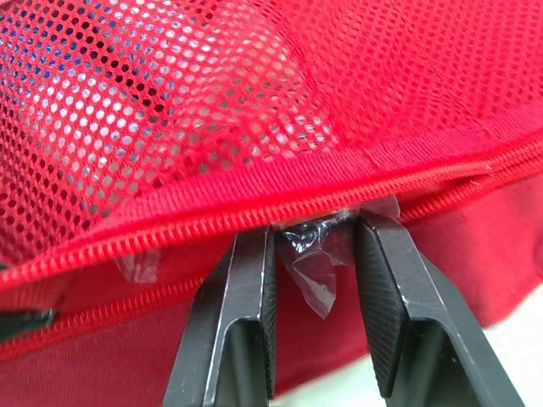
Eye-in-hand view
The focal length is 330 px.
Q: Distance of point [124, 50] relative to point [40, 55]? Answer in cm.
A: About 2.9 cm apart.
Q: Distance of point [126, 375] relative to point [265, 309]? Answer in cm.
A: About 6.1 cm apart.
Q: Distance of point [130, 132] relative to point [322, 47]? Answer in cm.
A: About 6.7 cm apart.
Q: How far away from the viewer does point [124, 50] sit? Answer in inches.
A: 4.1 in, roughly.
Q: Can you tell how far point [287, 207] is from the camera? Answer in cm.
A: Its depth is about 7.4 cm.
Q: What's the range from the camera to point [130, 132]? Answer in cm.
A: Approximately 9.7 cm.
